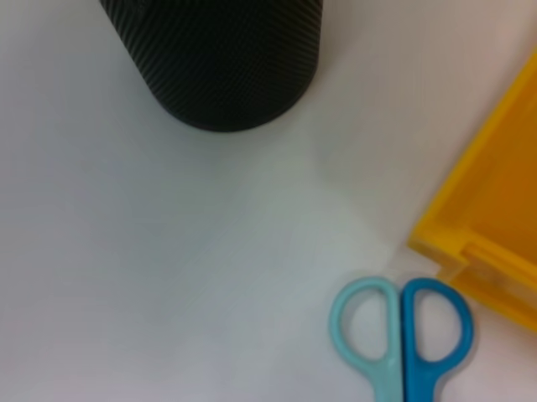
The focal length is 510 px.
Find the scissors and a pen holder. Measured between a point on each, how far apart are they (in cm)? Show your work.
Scissors: pixel (402, 334), depth ≈ 18.7 cm
Pen holder: pixel (217, 59), depth ≈ 17.1 cm
Difference in the image plane ≈ 11.7 cm
Depth difference = 18.7 - 17.1 = 1.6 cm
Distance = √(difference in the image plane² + depth difference²) = √(11.7² + 1.6²) = 11.8 cm
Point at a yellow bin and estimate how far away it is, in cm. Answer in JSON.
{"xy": [495, 226], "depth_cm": 19.4}
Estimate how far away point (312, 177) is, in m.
0.209
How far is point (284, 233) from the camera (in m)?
0.203
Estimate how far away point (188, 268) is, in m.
0.200
